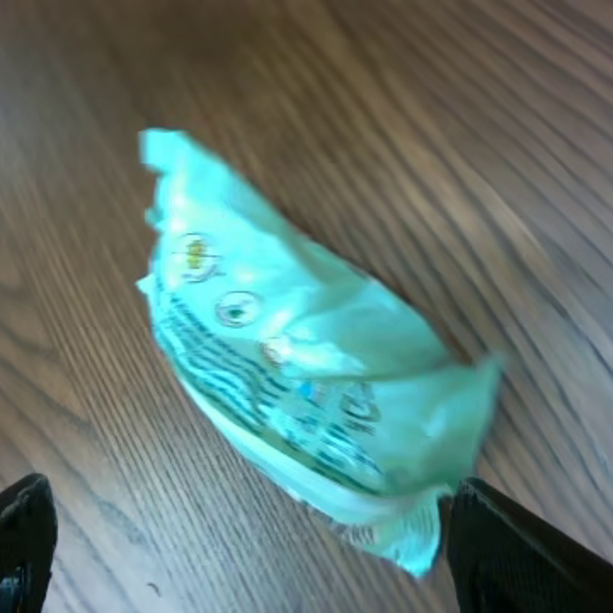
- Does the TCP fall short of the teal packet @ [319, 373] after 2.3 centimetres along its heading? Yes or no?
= Yes.
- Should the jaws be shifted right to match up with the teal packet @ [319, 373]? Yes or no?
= Yes.
